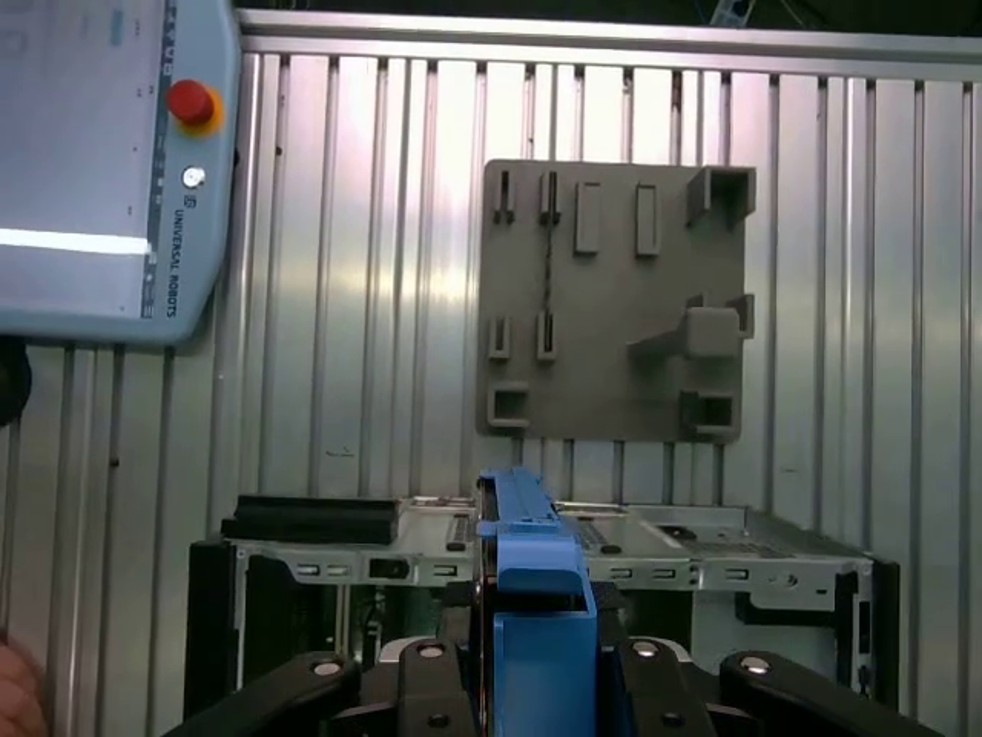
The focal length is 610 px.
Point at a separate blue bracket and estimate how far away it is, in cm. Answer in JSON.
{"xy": [547, 645], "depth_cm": 12.3}
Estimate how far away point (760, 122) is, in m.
0.492
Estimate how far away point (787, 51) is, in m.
0.498
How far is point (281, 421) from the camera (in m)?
0.482
